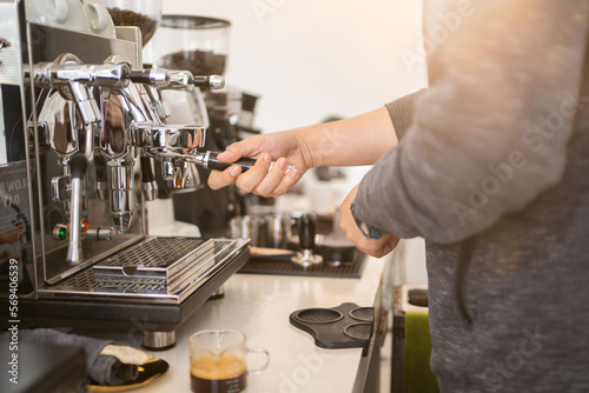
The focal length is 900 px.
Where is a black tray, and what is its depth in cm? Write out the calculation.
Location: (337, 325)
Edges: (290, 321), (372, 328)
Apparent size = √((372 - 290)² + (328 - 321)²) = 82 px
True size ≈ 12.1 cm
Distance from the camera = focal length × true size / apparent size = 900 × 12.1 / 82 = 132.8 cm
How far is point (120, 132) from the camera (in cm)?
124.1
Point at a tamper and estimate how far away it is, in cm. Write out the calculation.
Location: (306, 241)
Edges: (306, 266), (308, 213)
Apparent size = √((308 - 306)² + (266 - 213)²) = 53 px
True size ≈ 10.2 cm
Distance from the camera = focal length × true size / apparent size = 900 × 10.2 / 53 = 173.2 cm
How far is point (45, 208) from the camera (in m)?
1.223
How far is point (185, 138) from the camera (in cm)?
124.9
